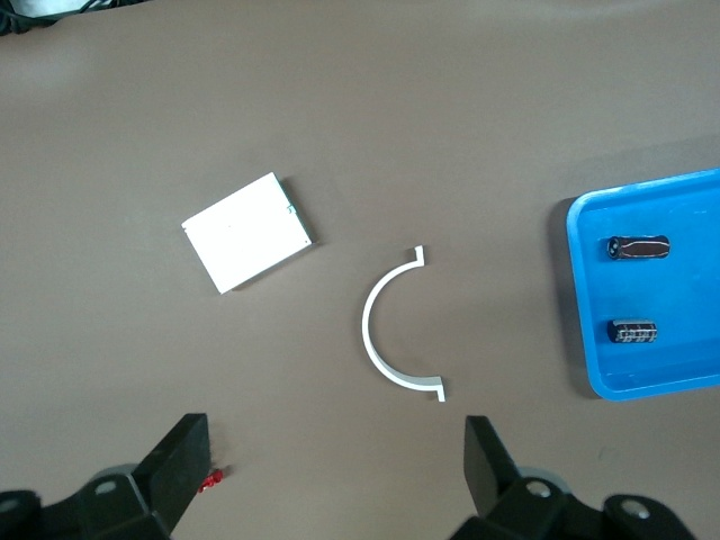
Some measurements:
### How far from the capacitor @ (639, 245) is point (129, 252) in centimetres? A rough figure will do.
Roughly 65 cm.

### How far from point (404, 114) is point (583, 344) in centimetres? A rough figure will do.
Roughly 38 cm.

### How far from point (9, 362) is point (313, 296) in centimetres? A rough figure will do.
Roughly 43 cm.

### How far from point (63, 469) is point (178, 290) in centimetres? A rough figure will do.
Roughly 30 cm.

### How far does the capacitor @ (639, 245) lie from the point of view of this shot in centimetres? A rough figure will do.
Roughly 53 cm.

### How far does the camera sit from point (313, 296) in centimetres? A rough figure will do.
Roughly 57 cm.

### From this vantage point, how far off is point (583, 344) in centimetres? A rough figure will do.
Roughly 57 cm.

